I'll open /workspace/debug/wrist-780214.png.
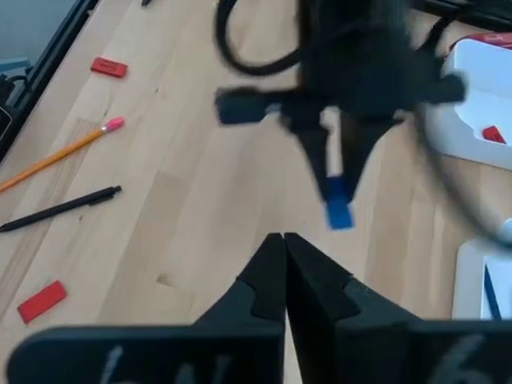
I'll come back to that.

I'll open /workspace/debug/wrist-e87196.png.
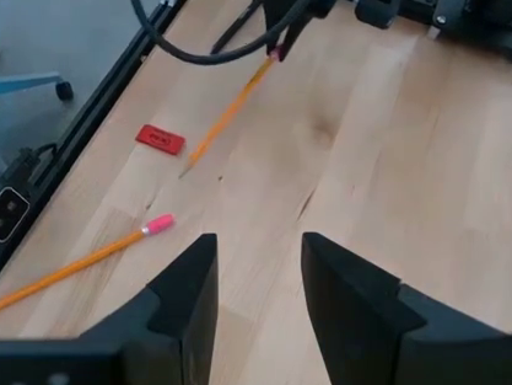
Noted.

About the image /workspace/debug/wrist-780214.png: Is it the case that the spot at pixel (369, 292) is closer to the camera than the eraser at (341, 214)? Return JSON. {"value": true}
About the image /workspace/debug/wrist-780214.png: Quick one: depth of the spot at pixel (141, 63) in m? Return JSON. {"value_m": 0.498}
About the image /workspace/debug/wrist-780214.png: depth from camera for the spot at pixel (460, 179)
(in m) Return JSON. {"value_m": 0.479}
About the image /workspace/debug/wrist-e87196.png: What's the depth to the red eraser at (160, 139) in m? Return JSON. {"value_m": 0.410}
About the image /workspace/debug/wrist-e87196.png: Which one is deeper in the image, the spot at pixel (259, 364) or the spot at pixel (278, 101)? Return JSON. {"value": "spot at pixel (278, 101)"}
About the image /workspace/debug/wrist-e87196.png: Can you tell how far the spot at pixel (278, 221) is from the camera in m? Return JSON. {"value_m": 0.390}
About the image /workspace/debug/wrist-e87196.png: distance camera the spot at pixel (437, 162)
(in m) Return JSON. {"value_m": 0.428}
